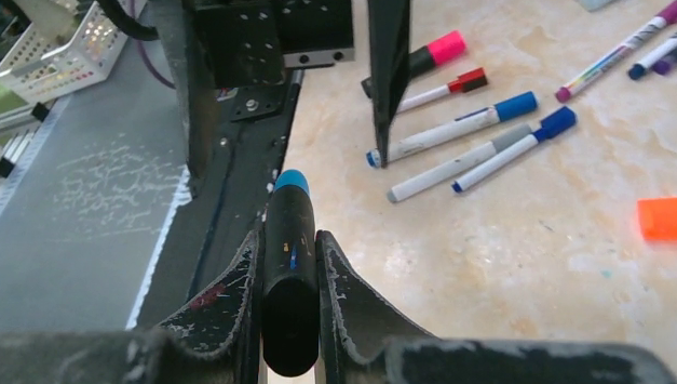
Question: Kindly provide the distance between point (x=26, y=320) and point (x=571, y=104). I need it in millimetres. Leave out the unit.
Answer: 575

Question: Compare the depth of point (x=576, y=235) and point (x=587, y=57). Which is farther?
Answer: point (x=587, y=57)

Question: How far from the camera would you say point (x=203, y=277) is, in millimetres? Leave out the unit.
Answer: 425

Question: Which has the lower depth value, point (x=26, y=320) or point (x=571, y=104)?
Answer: point (x=571, y=104)

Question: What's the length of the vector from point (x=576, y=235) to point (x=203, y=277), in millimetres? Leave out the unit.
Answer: 305

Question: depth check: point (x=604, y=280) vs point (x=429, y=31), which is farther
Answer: point (x=429, y=31)

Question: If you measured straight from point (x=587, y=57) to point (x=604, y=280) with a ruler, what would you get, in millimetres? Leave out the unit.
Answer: 196

